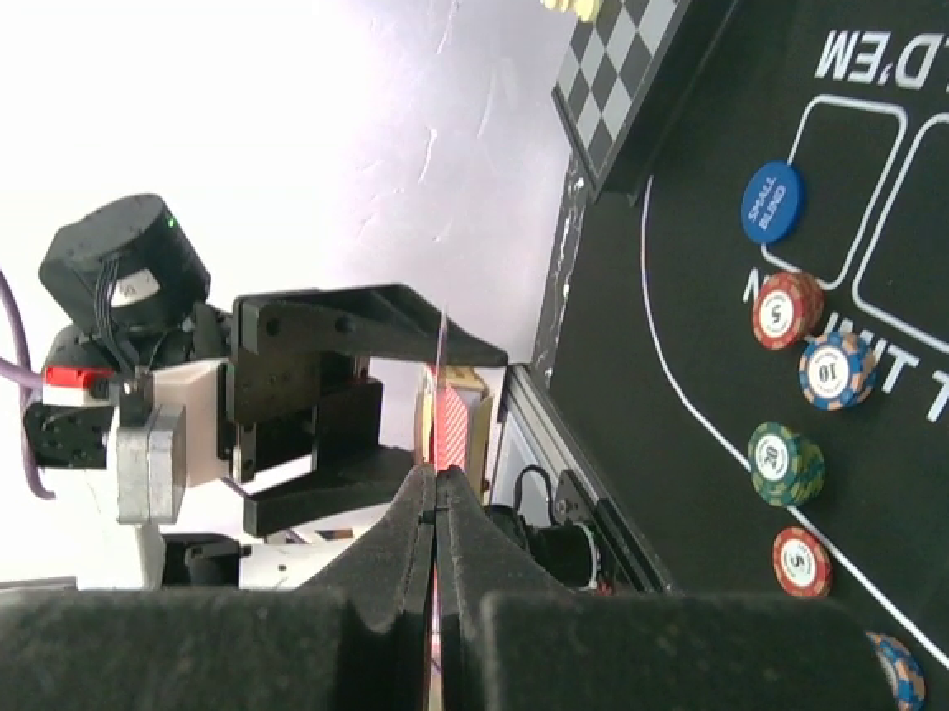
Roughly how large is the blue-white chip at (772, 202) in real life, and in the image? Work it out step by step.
True span ≈ 4.9 cm
Endpoints: (772, 162), (772, 243)
Apparent span = 243 − 162 = 81 px
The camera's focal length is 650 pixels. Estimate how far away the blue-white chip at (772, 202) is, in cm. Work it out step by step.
Depth = focal length × true span / apparent span = 650 × 4.9 / 81 = 39.3 cm
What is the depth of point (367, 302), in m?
0.333
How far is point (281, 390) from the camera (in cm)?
30.6
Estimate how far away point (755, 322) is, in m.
0.386
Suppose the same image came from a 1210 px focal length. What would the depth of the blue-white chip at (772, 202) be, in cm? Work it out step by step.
Depth = focal length × true span / apparent span = 1210 × 4.9 / 81 = 73.2 cm
